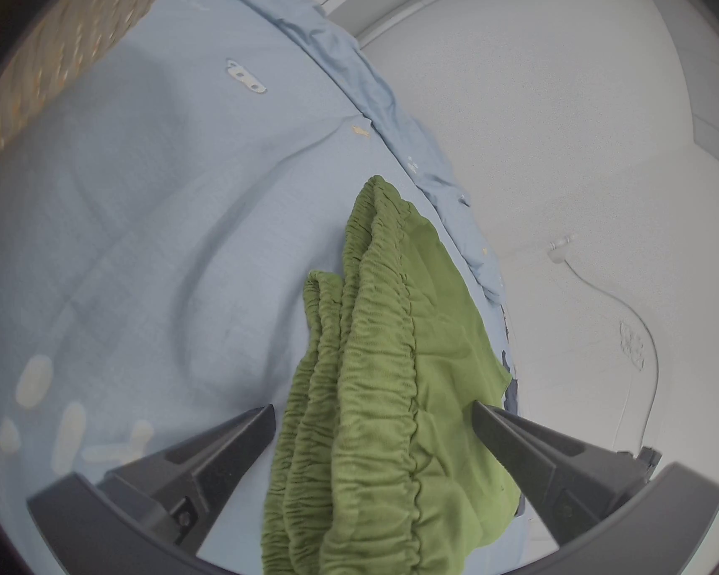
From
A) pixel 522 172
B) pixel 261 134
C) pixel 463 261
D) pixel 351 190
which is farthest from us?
pixel 522 172

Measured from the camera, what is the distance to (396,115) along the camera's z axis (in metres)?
0.396

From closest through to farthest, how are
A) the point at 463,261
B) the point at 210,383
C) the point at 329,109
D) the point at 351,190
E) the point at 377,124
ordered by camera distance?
1. the point at 210,383
2. the point at 351,190
3. the point at 329,109
4. the point at 377,124
5. the point at 463,261

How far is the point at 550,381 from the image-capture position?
2.150ft

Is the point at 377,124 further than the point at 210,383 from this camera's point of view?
Yes

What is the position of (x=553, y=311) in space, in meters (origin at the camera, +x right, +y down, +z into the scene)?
(0.923, 0.101, 0.806)

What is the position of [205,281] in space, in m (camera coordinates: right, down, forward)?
(-0.059, -0.003, 0.073)

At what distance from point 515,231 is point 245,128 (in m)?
1.690

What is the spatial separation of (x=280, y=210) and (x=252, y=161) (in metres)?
0.037

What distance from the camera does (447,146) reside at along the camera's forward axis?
47.14 inches

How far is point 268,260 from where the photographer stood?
0.100 m

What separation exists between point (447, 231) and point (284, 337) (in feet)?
1.745

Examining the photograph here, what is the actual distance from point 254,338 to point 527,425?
111 mm

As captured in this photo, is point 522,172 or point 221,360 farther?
point 522,172

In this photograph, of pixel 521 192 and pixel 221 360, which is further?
pixel 521 192

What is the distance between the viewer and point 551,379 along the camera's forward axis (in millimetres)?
653

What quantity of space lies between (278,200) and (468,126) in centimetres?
152.7

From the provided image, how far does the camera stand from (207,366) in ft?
0.208

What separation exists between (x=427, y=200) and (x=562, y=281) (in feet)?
3.166

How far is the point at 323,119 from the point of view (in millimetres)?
212

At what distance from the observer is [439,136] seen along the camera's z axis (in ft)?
3.798

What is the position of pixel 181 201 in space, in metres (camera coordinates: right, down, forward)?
(-0.075, -0.037, 0.074)

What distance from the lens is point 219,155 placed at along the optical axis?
9.5 cm
